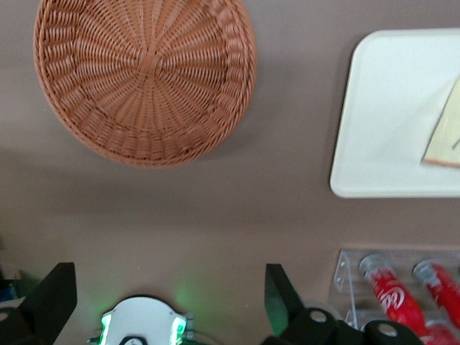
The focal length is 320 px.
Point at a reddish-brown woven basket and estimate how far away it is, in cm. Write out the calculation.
Pixel: (146, 59)
Edges: (36, 64), (255, 64)
Apparent size = 255 − 36 = 219 px
Physical size ≈ 29.0 cm
Distance = focal length × physical size ÷ apparent size = 320 × 29.0 ÷ 219 = 42.4 cm
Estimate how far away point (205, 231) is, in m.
0.611
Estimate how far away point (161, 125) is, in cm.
50.3
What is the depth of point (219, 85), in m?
0.469
